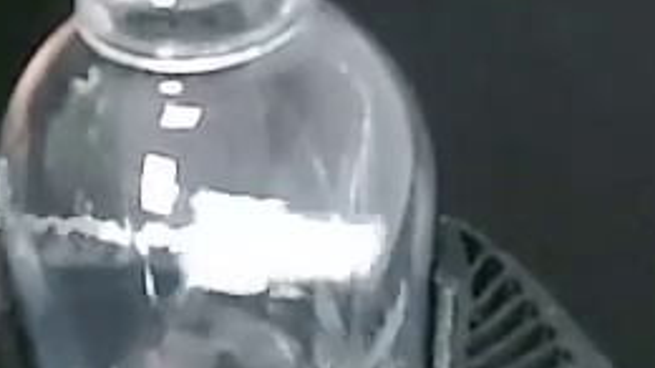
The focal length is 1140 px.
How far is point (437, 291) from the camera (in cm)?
12.5
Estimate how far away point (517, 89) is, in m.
0.265
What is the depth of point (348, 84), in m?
0.114
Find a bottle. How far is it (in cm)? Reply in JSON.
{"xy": [212, 182], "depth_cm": 11.0}
